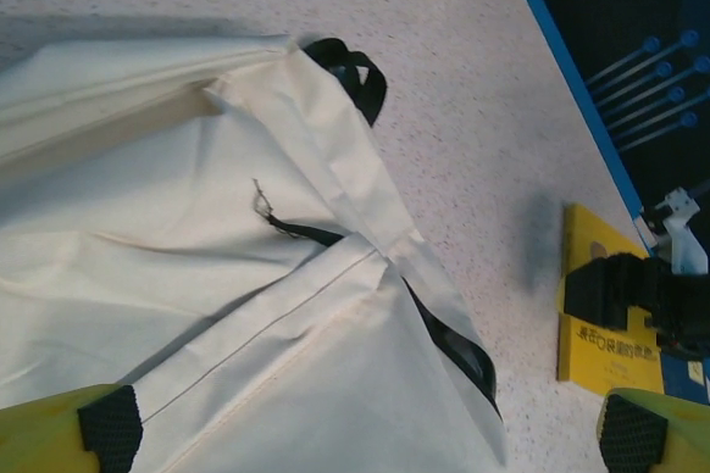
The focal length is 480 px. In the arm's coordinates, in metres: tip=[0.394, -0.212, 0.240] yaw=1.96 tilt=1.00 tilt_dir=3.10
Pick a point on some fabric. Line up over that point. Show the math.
Fabric: at (214, 251)
Where the gripper would land: (165, 422)
Offset right in the picture ≈ 0.011 m
Offset up in the picture ≈ 0.093 m
Picture right, in the arm's axes = (cos(yaw), sin(yaw)) = (cos(1.96), sin(1.96)) = (-0.379, 0.925)
Picture up, in the arm's axes = (-sin(yaw), cos(yaw)) = (-0.925, -0.379)
Move = offset right * picture right + offset up * picture up = 0.011 * (-0.379, 0.925) + 0.093 * (-0.925, -0.379) = (-0.090, -0.025) m
Goal = tip + move = (0.394, -0.212) + (-0.090, -0.025) = (0.304, -0.237) m
Distance to move = sqrt((-0.090)^2 + (-0.025)^2) = 0.093 m
Already lined up (within 0.02 m)? 0.093 >= 0.02, so no
